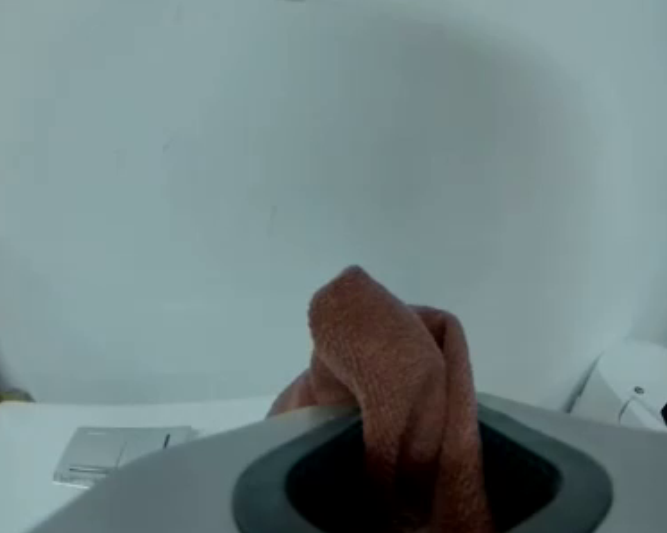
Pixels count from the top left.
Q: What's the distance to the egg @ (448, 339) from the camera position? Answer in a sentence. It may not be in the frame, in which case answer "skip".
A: skip
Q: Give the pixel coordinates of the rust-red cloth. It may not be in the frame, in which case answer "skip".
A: (385, 349)
